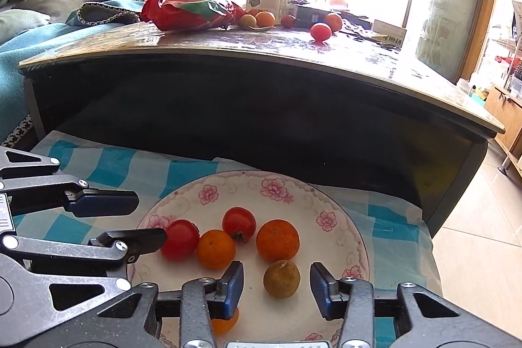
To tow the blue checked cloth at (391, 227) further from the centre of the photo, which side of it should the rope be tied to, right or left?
Right

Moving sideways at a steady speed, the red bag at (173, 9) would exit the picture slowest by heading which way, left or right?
Right

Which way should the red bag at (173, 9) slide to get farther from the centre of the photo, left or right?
Left

